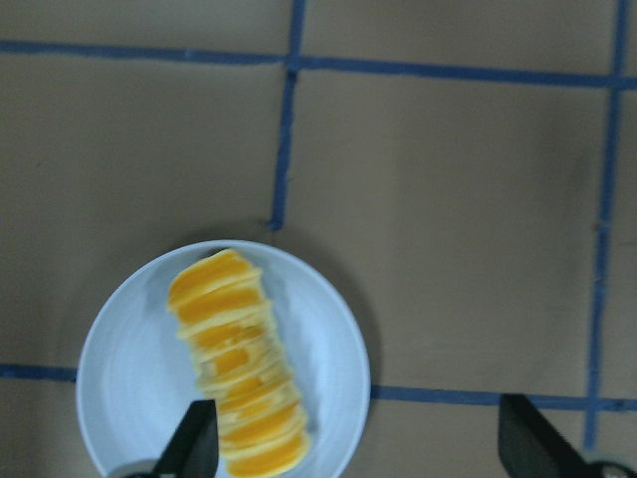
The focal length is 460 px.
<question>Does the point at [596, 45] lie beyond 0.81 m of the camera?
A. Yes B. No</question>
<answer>B</answer>
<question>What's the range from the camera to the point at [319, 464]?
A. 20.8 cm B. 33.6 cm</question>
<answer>B</answer>
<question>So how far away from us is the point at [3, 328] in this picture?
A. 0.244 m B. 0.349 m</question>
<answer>B</answer>
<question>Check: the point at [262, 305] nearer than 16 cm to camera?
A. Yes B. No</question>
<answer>B</answer>
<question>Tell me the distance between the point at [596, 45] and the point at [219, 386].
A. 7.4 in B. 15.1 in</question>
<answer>B</answer>
